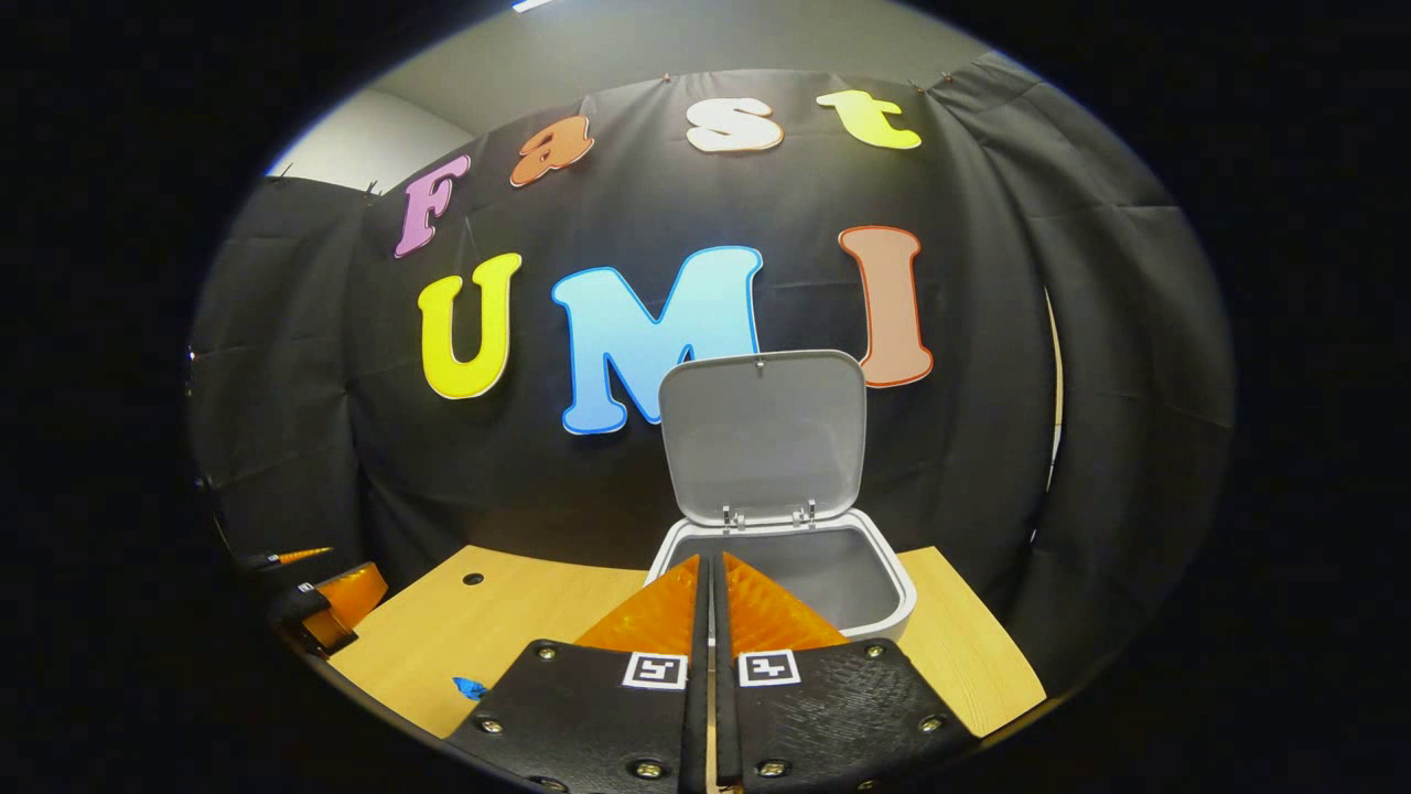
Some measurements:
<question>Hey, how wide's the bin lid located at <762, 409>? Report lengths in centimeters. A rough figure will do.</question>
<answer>Best guess: 19 centimeters.</answer>
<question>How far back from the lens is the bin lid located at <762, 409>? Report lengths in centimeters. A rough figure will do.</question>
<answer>31 centimeters or so.</answer>
